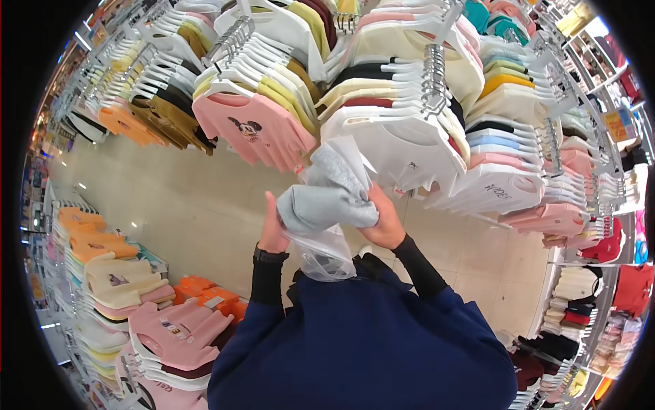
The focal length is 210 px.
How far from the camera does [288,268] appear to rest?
2.418 ft

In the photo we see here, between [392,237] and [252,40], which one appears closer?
[392,237]

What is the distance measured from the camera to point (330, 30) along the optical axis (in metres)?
0.525

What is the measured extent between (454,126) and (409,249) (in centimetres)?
37.7

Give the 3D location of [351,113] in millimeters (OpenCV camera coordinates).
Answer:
(23, -259, 504)

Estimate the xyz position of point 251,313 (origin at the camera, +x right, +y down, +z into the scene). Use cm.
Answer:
(-20.9, 22.9, 40.6)

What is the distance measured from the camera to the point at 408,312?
0.323 metres

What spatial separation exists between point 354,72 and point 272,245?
524mm

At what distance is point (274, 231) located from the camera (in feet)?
1.159

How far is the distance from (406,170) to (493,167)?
31.5 cm

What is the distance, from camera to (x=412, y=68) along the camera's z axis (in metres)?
0.456

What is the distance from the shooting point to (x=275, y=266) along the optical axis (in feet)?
1.283

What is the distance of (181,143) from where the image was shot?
95.6 centimetres

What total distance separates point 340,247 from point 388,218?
0.503 ft

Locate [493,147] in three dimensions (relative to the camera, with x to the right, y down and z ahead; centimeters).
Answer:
(49.2, -21.3, 53.1)

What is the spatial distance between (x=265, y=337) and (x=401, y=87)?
0.634m

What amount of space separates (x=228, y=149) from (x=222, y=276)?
1.163 meters

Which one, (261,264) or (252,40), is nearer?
(261,264)

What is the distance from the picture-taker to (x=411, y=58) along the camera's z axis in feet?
1.566

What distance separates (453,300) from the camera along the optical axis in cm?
37.8
